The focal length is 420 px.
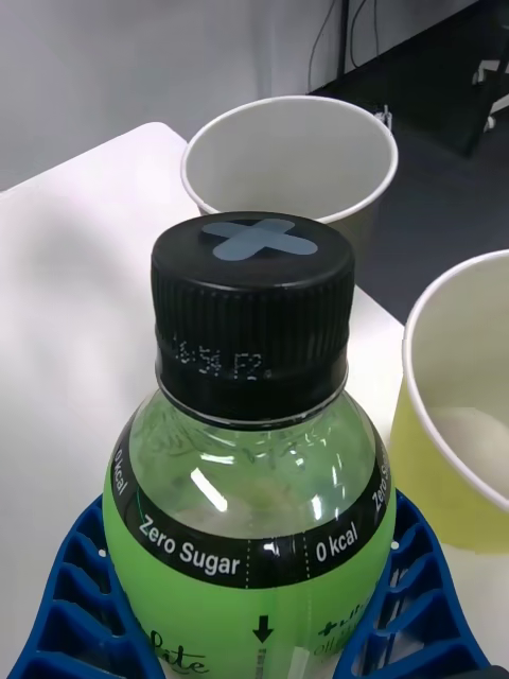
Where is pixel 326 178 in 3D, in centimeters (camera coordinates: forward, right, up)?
(51.6, 9.4, 20.4)

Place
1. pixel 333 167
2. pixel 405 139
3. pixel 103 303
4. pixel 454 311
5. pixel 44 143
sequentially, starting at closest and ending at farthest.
1. pixel 454 311
2. pixel 333 167
3. pixel 103 303
4. pixel 44 143
5. pixel 405 139

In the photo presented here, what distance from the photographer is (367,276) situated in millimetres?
1519

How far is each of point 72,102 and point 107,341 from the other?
134.7 centimetres

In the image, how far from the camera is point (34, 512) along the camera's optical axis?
46.5 cm

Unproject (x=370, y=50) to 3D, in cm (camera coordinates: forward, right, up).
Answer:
(230.2, 67.4, 163.7)

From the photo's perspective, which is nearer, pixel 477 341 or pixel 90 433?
pixel 477 341

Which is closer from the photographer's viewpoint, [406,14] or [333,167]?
[333,167]

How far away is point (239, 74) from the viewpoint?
1884 mm

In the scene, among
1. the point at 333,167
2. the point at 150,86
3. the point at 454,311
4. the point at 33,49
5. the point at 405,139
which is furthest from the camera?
the point at 405,139

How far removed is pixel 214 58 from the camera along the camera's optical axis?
5.750ft

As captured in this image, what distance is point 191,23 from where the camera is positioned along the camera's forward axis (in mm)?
1592

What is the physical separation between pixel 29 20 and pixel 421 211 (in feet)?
4.956

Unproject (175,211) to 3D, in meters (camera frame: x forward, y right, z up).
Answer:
(0.731, -0.131, 0.231)

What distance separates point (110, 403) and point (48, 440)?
0.283ft

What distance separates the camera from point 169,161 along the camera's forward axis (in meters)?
0.814

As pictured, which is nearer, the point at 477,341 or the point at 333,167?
the point at 477,341

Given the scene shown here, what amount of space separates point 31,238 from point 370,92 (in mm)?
2193

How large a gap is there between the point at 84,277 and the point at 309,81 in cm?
204.7

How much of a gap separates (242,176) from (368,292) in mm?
1058

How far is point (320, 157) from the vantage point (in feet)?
1.635

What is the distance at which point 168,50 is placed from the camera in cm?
160.2

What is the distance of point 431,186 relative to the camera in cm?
175.7
